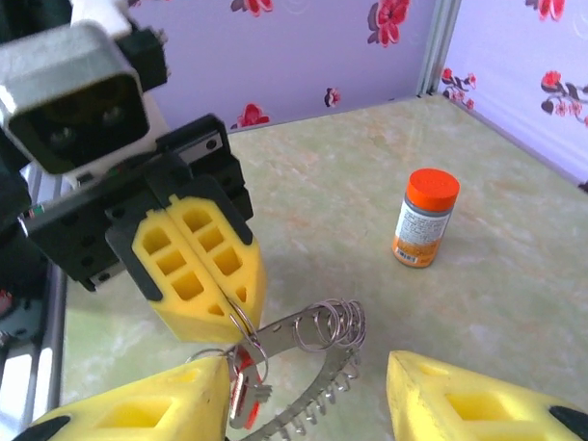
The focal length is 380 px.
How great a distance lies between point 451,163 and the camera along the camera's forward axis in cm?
59.9

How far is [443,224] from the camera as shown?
39.7 cm

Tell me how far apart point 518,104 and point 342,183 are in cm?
36.9

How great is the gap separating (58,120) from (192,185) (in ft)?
0.193

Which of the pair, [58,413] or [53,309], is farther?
[53,309]

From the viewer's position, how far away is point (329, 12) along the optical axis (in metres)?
0.684

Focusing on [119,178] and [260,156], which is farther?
[260,156]

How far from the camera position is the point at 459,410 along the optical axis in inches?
2.77

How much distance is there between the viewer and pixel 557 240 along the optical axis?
472 millimetres

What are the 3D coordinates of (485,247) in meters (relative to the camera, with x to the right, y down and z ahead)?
(0.240, 0.034, 0.464)

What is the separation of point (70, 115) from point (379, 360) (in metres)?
0.329

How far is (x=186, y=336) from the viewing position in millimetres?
159

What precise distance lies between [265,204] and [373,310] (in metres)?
0.215

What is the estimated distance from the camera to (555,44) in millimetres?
569

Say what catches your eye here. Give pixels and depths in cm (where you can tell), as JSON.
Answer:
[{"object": "red tag", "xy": [243, 380], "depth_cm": 14.9}, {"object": "keyring", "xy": [297, 332]}]

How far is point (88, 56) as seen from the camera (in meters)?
0.119

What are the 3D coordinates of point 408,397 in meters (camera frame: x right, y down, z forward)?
(0.023, 0.036, 0.075)
